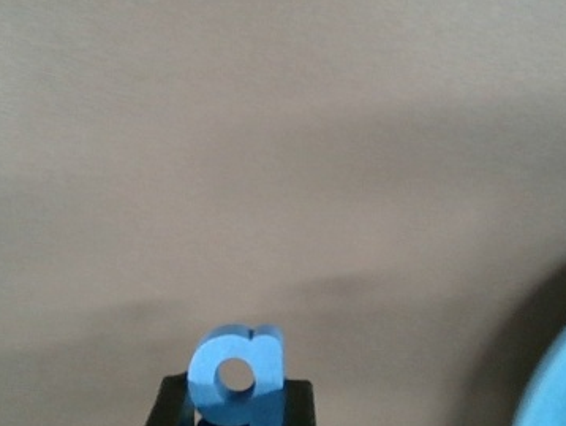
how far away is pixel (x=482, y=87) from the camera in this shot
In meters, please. 0.219
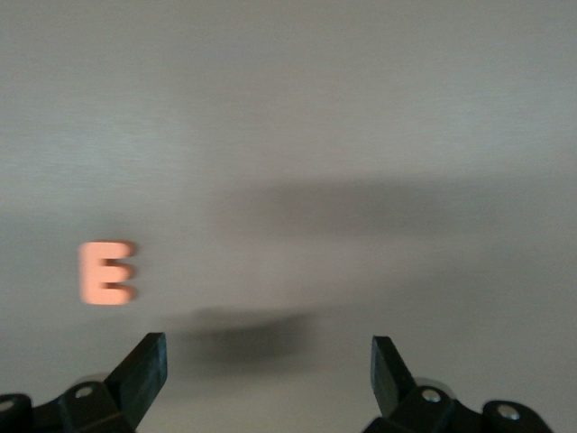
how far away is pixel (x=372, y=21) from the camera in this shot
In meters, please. 0.176
